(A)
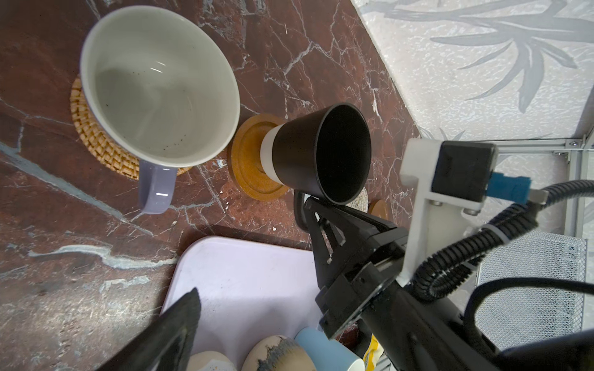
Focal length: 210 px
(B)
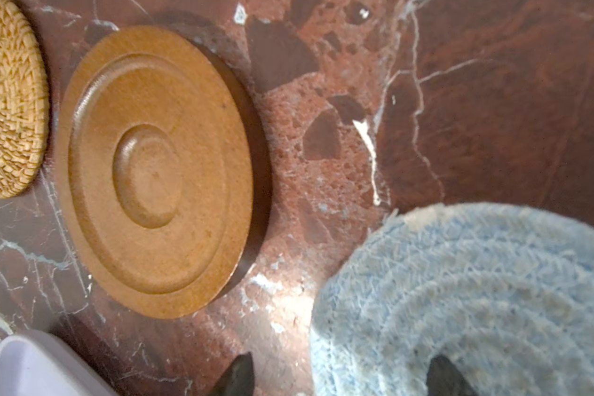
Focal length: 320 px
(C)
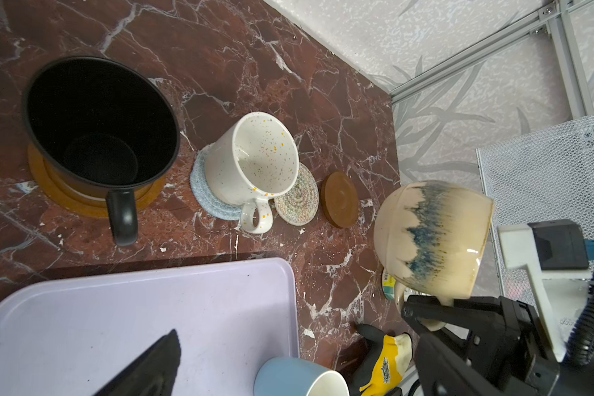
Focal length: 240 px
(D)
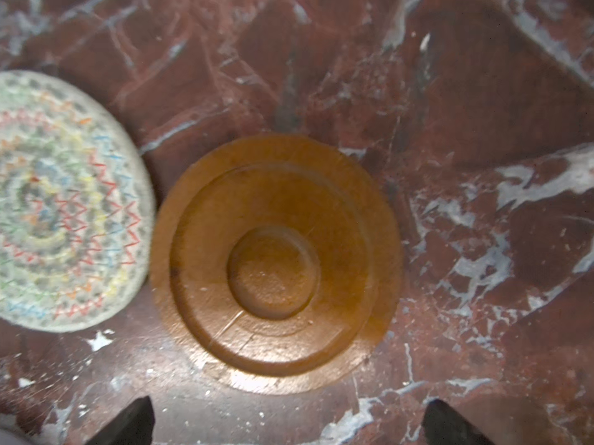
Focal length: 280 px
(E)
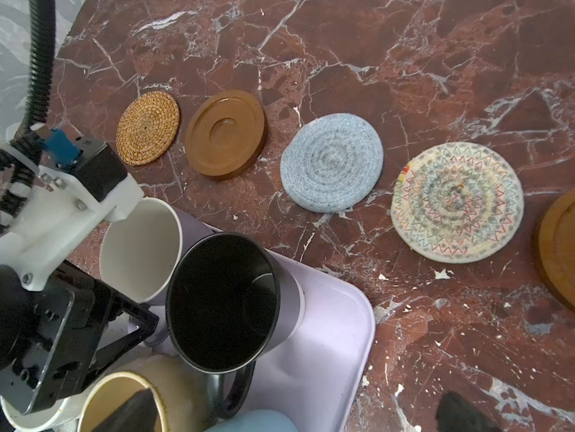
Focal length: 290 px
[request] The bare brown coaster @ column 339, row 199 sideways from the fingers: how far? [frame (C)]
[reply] 0.092 meters right
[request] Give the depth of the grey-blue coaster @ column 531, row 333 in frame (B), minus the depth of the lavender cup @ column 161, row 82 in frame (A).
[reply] -0.104 meters
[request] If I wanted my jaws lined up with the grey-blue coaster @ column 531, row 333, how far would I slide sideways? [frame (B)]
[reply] 0.054 meters right
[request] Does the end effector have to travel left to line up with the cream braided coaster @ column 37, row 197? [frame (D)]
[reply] Yes
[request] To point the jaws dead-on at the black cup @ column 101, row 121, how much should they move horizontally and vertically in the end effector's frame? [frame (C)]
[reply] 0.182 meters left and 0.054 meters up
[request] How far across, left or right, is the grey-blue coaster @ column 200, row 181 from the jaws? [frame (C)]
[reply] 0.121 meters left
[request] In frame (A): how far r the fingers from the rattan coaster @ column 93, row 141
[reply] 0.200 meters
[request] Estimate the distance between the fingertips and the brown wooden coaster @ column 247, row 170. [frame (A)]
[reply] 0.195 meters
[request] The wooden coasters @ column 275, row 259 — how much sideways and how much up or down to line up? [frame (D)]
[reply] 0.002 meters left and 0.028 meters up
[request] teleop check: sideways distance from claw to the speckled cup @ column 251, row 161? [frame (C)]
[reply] 0.061 meters left
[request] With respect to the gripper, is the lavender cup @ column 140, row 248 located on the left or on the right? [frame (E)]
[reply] Left
